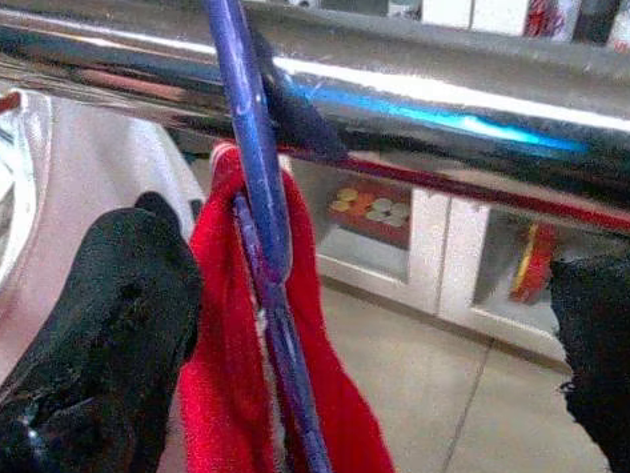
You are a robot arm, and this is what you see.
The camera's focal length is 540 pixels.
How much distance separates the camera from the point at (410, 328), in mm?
1008 millimeters
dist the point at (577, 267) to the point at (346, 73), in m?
0.055 meters
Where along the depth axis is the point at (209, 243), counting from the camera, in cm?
12.0 centimeters
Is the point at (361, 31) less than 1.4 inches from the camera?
no
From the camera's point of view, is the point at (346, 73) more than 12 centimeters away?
no
